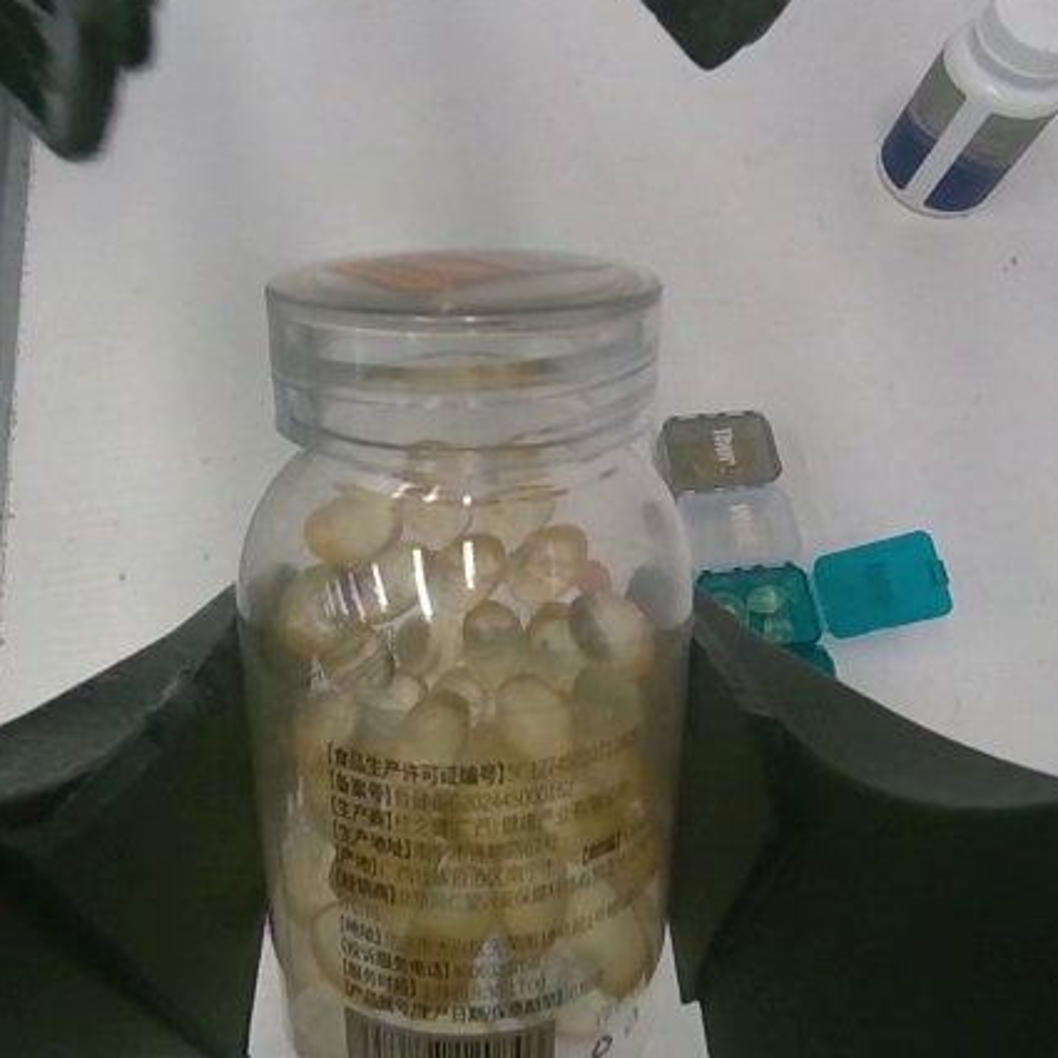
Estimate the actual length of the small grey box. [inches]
1.7
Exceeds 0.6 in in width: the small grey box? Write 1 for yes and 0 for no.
1
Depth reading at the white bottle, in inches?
14.1
